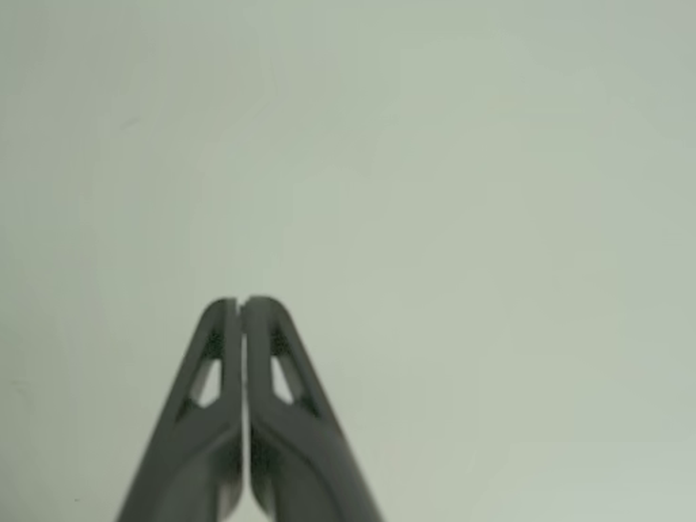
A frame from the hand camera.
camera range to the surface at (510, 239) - 77 cm
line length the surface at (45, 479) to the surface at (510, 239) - 69 cm
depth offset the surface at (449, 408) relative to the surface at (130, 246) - 16 cm
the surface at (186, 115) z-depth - 66 cm
